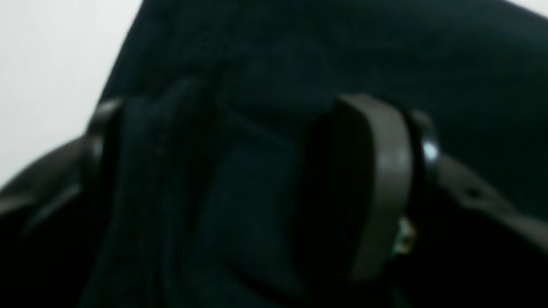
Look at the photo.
> Find the distance between the spot at (34, 88) and the camera.
15 cm
> how far away is the spot at (355, 27) from the camera in this shot
13 cm
> How far is the spot at (308, 72) from the spot at (42, 59)?
9 cm
> Need depth of the spot at (42, 59) from the camera.
15 cm
> Quick one: the spot at (251, 72) nearer the lens than the spot at (33, 84)? (yes/no)
Yes
> Estimate depth: the spot at (308, 72).
13 cm
